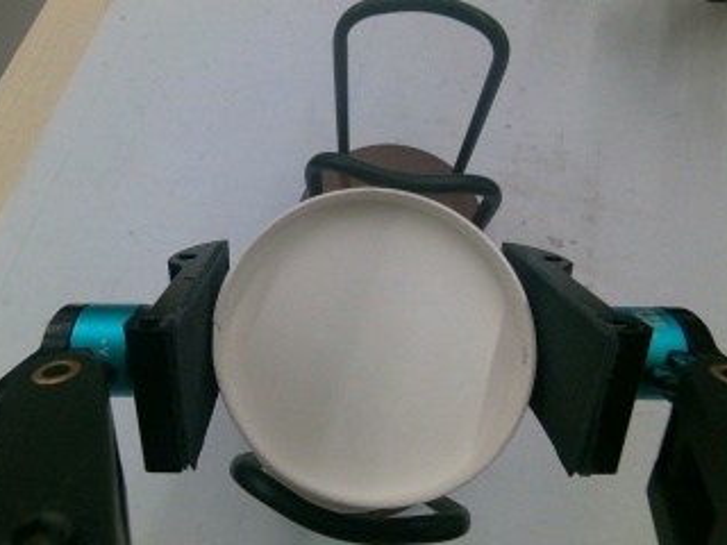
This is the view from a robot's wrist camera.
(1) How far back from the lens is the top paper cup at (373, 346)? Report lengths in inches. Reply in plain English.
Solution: The estimated depth of the top paper cup at (373, 346) from the camera is 3.3 inches.
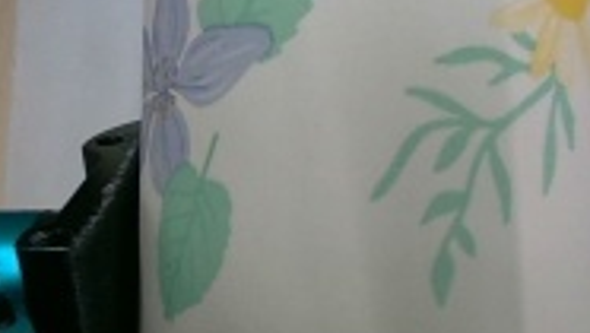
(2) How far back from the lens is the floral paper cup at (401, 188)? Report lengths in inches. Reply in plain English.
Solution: The estimated depth of the floral paper cup at (401, 188) from the camera is 2.1 inches.
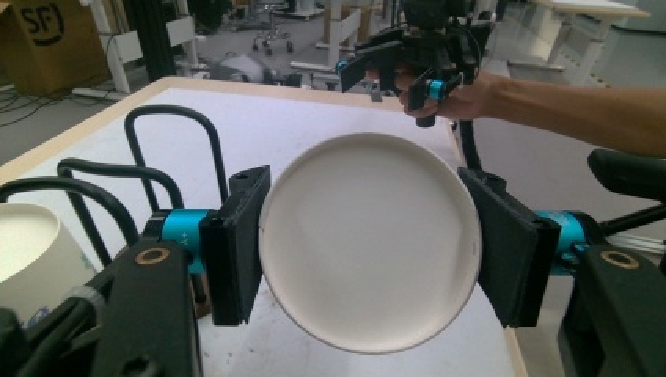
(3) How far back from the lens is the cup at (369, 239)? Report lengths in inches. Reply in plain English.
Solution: The estimated depth of the cup at (369, 239) from the camera is 3.2 inches.
